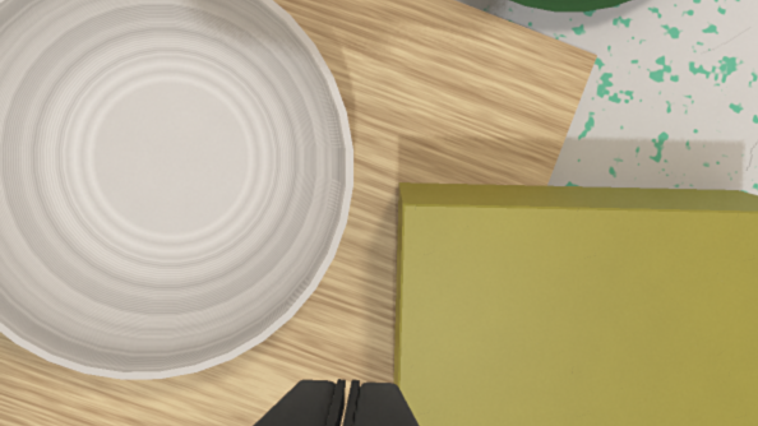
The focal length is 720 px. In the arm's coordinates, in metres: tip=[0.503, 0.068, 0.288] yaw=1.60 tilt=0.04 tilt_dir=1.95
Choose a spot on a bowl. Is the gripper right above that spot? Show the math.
Bowl: pixel (161, 165)
Where the gripper would land: (370, 204)
Error right in the image ≈ -0.097 m
Error up in the image ≈ 0.015 m
Image right, in the arm's axes = (cos(yaw), sin(yaw)) = (cos(1.60), sin(1.60)) = (-0.029, 1.000)
Image up, in the arm's axes = (-sin(yaw), cos(yaw)) = (-1.000, -0.029)
Move = error right × image right + error up × image up = -0.097 × (-0.029, 1.000) + 0.015 × (-1.000, -0.029) = (-0.012, -0.097) m
Target = tip + move = (0.503, 0.068) + (-0.012, -0.097) = (0.491, -0.029) m
Distance to move = √((-0.012)² + (-0.097)²) = 0.098 m
Lined up (within 0.02 m)? 0.098 ≥ 0.02, so no
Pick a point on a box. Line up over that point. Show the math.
Box: pixel (605, 313)
Where the gripper would land: (370, 204)
Error right in the image ≈ 0.093 m
Error up in the image ≈ -0.029 m
Image right, in the arm's axes = (cos(yaw), sin(yaw)) = (cos(1.60), sin(1.60)) = (-0.029, 1.000)
Image up, in the arm's axes = (-sin(yaw), cos(yaw)) = (-1.000, -0.029)
Move = error right × image right + error up × image up = 0.093 × (-0.029, 1.000) + (-0.029) × (-1.000, -0.029) = (0.026, 0.094) m
Target = tip + move = (0.503, 0.068) + (0.026, 0.094) = (0.529, 0.162) m
Distance to move = √(0.026² + 0.094²) = 0.098 m
Lined up already (within 0.02 m)? 0.098 ≥ 0.02, so no
